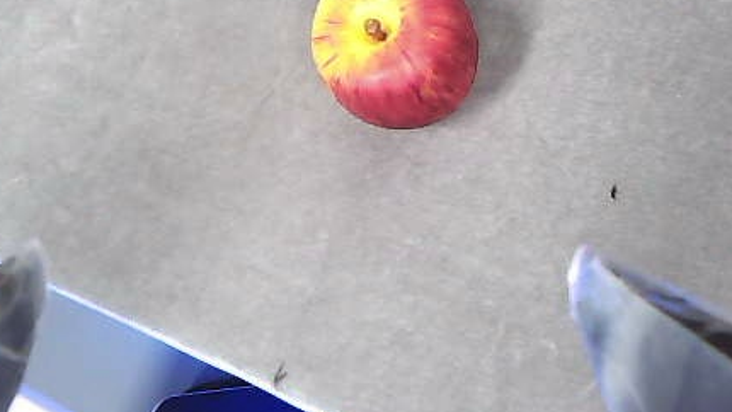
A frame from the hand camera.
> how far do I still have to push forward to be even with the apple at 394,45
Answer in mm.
183 millimeters.
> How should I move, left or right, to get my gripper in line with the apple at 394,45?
Right.
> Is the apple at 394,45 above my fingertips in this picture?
Yes.
